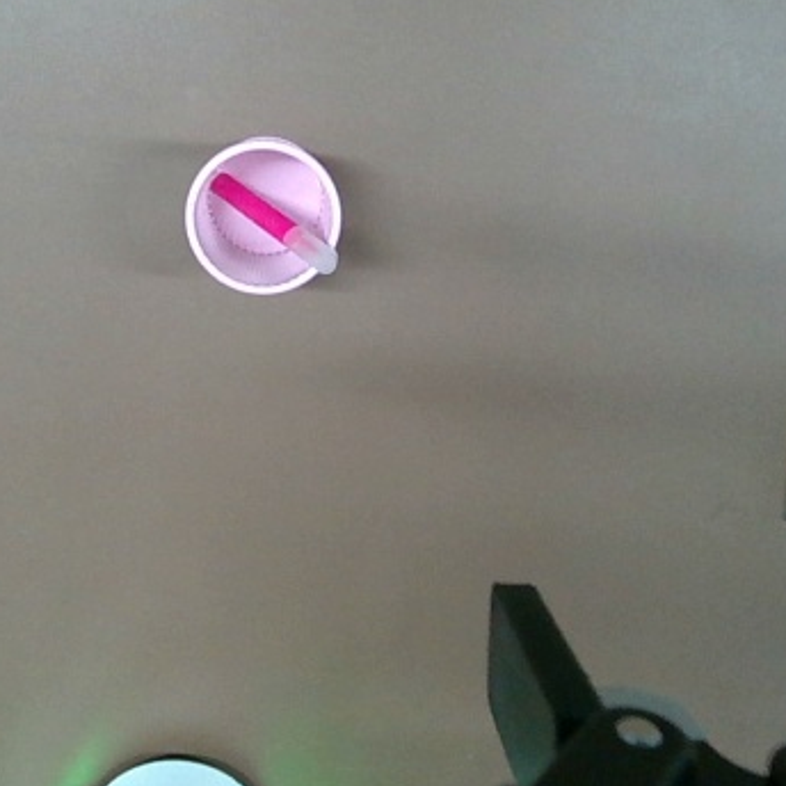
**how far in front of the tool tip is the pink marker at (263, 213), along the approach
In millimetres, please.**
About 389 millimetres, forward only.

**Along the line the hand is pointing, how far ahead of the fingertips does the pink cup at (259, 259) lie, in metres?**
Looks like 0.437 metres.

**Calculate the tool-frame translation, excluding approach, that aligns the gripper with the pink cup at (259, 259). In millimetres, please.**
To line the gripper up with the pink cup at (259, 259) in its own frame, it should move 9 millimetres to the left and 53 millimetres up.

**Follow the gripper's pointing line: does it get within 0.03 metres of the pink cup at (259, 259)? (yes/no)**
No

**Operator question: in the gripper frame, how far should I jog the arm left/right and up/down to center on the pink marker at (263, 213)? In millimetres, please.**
Move 5 millimetres to the left and 83 millimetres up.

